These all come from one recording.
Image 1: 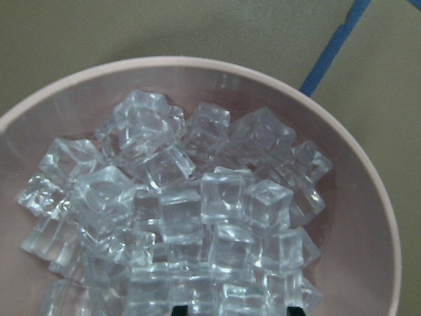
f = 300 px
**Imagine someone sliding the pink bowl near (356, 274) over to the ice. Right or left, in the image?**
left

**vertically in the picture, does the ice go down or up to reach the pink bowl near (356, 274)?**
down

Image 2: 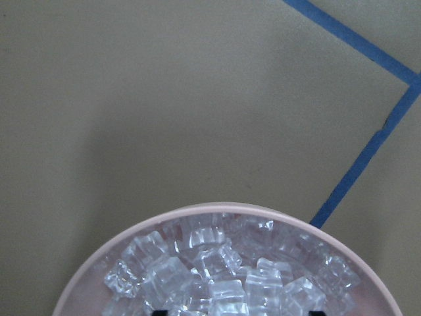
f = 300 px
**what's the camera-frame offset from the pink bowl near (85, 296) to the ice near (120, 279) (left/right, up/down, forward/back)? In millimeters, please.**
right: 17; up: 5; forward: 15

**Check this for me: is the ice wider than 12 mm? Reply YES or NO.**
YES

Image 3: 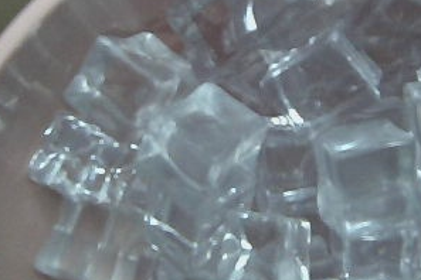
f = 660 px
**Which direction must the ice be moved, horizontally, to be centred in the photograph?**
right

